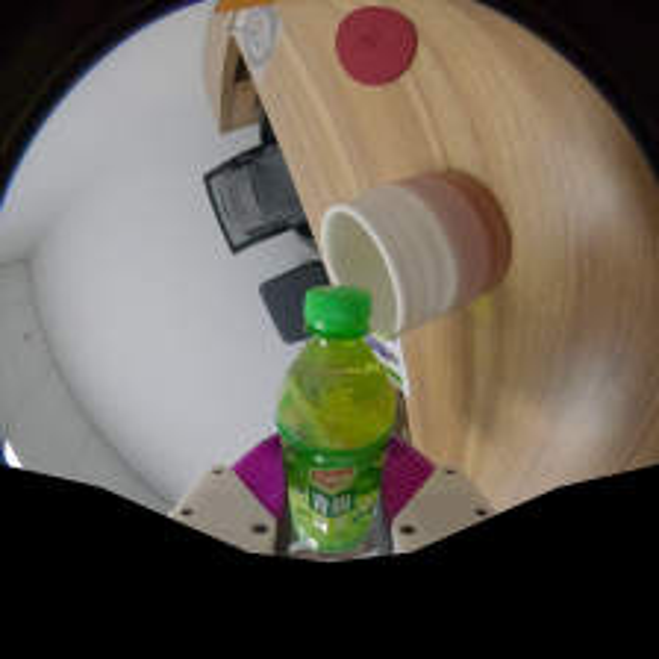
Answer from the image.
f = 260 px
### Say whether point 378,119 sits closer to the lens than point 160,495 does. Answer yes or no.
Yes.

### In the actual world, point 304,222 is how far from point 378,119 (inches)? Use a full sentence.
The vector from point 304,222 to point 378,119 has a length of 33.6 inches.

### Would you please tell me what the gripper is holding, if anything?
The gripper appears to be holding a green-capped plastic bottle of yellow-green drink between its purple fingers.

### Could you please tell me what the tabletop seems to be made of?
The tabletop seems to be made of light wood or a wood-look material.

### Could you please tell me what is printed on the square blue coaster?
The flat coaster-like item on the table is actually round and dark red, with a faint design on it.

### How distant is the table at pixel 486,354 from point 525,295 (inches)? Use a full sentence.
The estimated distance from the table at pixel 486,354 to point 525,295 is 2.6 inches.

